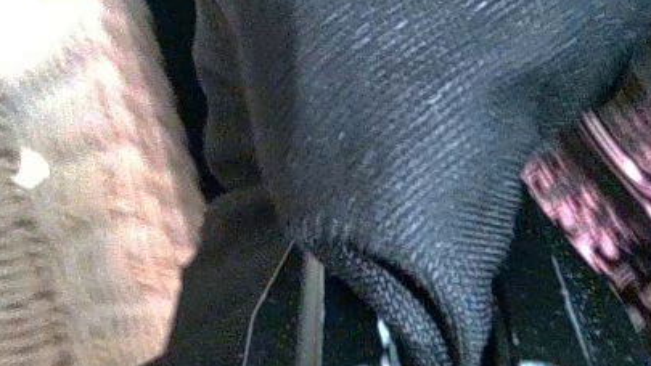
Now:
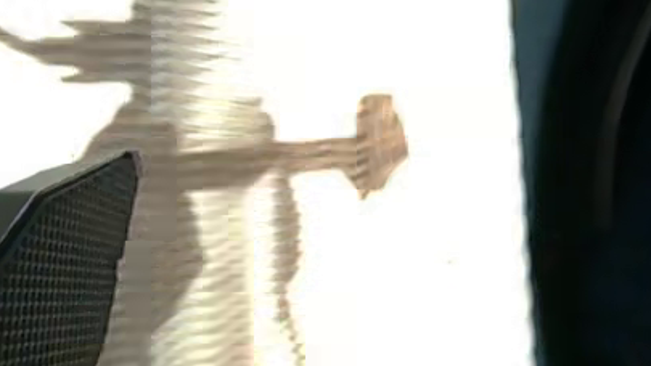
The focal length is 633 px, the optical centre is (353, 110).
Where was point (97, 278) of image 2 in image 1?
on the gripper
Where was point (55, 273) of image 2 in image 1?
on the gripper
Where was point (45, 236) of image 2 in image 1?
on the gripper
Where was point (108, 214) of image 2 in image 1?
on the gripper
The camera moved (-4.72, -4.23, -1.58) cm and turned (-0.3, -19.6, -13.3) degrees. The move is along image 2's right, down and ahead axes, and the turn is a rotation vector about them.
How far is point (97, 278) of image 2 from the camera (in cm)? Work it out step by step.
In image 1: it moves with the camera, so can't triangulate
Depth: about 9.3 cm
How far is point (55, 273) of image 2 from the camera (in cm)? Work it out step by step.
In image 1: it moves with the camera, so can't triangulate
Depth: about 8.1 cm
